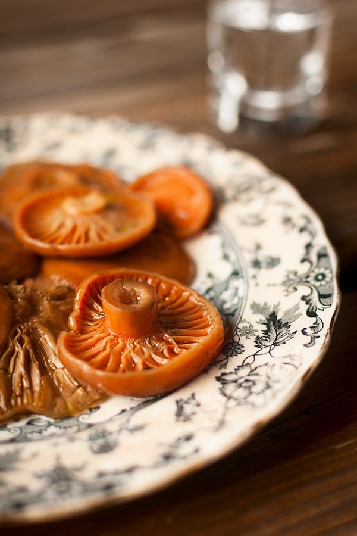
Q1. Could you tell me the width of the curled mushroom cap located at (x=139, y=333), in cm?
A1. 5.9

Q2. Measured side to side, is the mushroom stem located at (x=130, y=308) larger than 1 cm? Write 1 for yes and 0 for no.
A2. 1

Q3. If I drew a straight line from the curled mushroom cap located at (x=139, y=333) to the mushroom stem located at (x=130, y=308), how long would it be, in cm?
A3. 1.1

